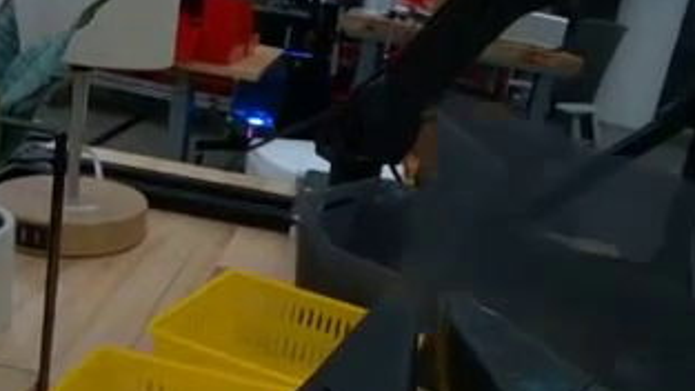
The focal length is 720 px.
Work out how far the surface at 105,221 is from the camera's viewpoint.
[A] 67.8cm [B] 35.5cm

A

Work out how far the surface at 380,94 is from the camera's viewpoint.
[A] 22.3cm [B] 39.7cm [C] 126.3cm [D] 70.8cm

D

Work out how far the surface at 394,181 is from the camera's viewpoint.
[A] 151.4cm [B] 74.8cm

B

